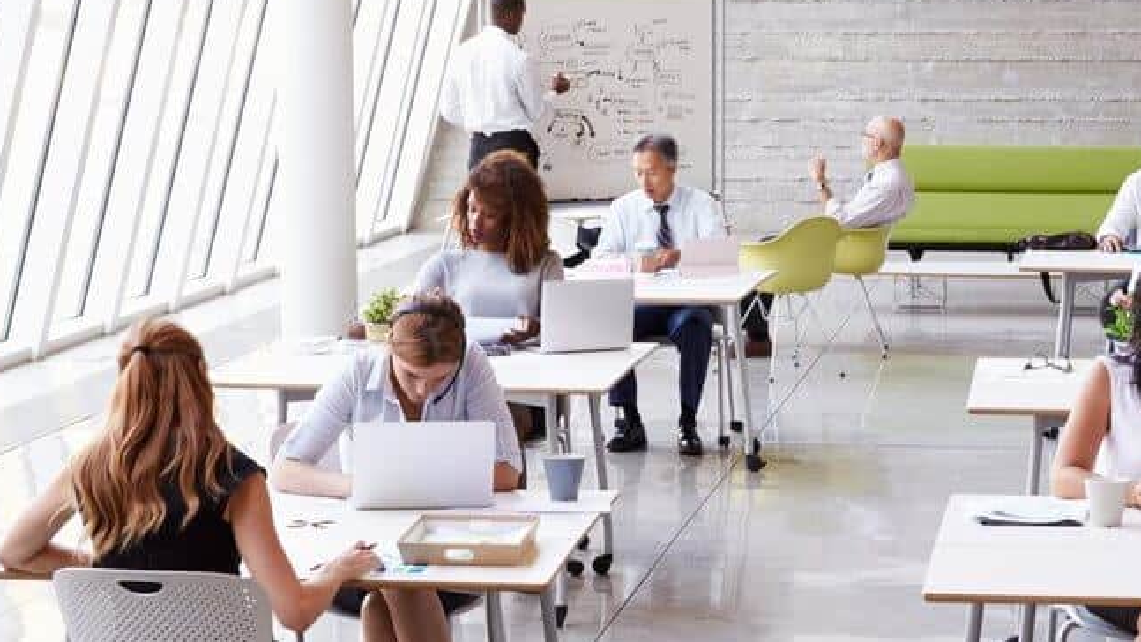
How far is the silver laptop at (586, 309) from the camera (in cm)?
780.5
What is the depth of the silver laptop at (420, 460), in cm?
524.2
